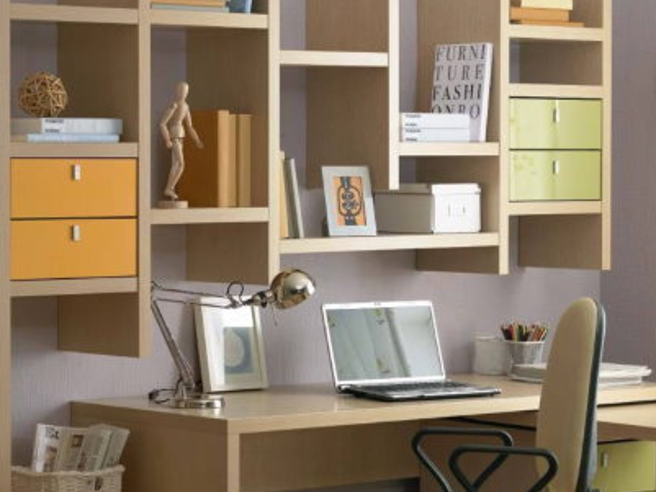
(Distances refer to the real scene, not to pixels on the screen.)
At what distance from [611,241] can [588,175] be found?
51 centimetres

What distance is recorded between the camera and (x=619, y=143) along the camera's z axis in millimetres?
6267

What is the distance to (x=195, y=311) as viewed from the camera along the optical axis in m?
5.34

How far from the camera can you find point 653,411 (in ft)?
17.9

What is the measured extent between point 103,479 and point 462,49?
160 cm

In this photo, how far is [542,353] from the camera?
5.86 meters

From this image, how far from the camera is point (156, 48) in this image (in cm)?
527

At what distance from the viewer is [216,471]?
4.77 metres

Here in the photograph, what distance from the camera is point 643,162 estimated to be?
6.20 m

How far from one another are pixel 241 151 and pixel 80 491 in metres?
0.94

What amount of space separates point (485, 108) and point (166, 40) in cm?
90

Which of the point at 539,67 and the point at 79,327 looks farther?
the point at 539,67

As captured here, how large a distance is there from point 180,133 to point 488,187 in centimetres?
98

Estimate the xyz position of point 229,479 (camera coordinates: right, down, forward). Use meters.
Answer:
(-0.23, 0.54, 4.74)

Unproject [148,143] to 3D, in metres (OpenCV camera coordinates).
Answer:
(-0.42, -0.24, 4.88)

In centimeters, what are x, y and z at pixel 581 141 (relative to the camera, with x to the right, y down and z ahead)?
(72, -30, 579)

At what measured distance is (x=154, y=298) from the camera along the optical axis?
17.4 feet

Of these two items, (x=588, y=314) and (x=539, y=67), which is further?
(x=539, y=67)

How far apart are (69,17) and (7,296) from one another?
2.16 ft

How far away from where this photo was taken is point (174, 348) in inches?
201
